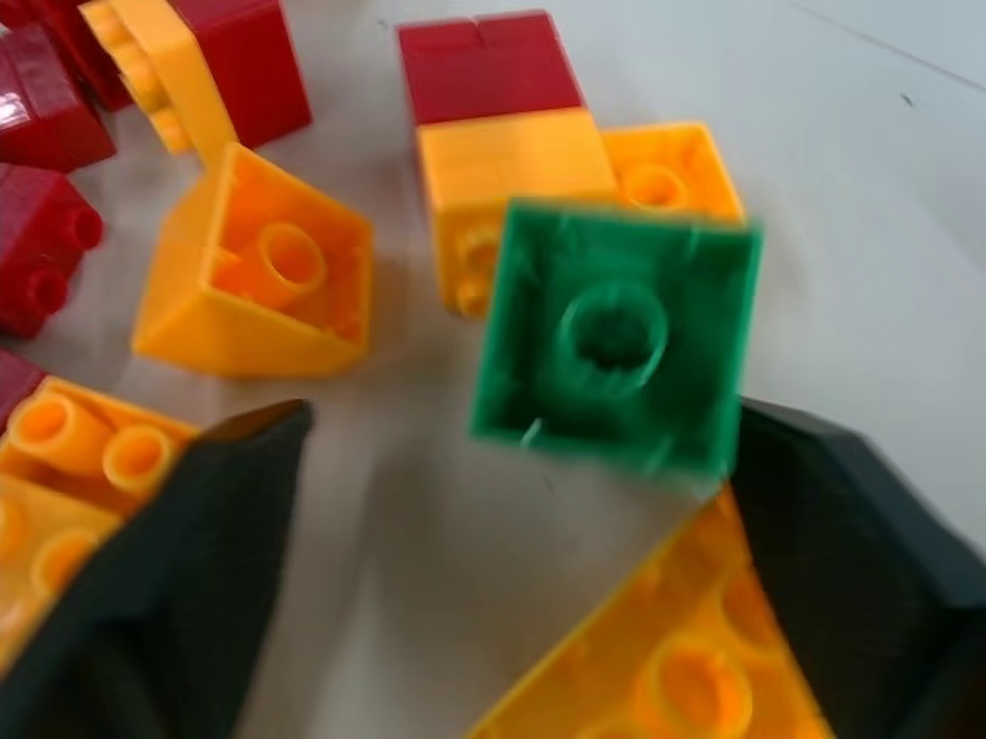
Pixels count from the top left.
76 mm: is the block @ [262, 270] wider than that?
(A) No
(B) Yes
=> (A) No
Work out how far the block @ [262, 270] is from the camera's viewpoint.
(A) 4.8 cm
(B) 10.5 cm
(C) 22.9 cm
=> (B) 10.5 cm
